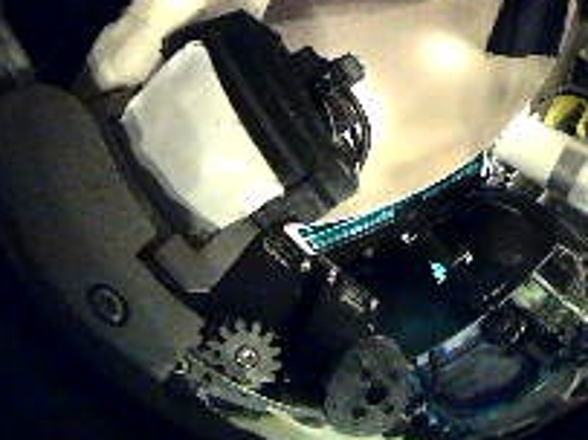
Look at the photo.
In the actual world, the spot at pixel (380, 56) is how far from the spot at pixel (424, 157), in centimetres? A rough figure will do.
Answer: 11 cm.
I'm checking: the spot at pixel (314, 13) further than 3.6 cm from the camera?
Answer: Yes.
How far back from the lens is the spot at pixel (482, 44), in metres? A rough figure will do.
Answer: 0.09 m.
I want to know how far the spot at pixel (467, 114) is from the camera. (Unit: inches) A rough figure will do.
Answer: 6 in.
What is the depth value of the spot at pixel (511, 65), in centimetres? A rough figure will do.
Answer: 11 cm.
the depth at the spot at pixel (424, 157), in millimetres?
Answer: 176 mm.
